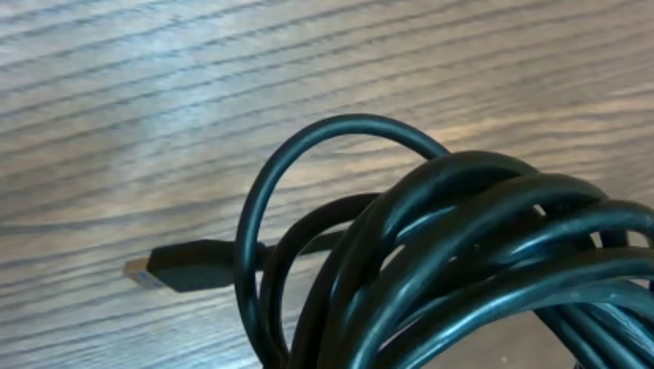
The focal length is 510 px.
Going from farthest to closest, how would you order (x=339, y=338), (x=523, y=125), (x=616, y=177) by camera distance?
(x=616, y=177) → (x=523, y=125) → (x=339, y=338)

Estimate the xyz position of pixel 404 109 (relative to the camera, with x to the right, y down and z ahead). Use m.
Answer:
(0.037, -0.036, 0.250)

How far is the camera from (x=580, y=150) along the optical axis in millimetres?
300

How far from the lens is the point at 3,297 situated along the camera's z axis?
0.623 feet

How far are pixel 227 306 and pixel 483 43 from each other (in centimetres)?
18.0

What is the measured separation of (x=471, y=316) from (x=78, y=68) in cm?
17.4

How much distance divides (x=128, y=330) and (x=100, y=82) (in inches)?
3.95

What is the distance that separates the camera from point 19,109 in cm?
18.6

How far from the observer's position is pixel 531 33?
0.28 meters

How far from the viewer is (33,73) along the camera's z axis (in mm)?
186

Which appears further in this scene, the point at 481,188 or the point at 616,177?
the point at 616,177

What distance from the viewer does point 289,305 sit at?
0.24 meters

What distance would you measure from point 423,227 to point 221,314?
0.521 feet

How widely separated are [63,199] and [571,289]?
7.09 inches

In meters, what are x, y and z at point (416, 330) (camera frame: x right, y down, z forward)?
(0.014, 0.022, 0.078)

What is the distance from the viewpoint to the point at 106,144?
199 mm

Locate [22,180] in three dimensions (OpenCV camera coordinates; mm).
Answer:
(-113, -1, 188)

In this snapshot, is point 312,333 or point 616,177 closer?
point 312,333

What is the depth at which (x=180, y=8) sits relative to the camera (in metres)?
0.20

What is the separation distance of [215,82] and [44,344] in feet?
0.41

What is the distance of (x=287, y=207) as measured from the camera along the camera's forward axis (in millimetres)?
232

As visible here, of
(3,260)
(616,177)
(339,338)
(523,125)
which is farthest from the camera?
(616,177)

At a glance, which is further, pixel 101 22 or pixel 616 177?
pixel 616 177
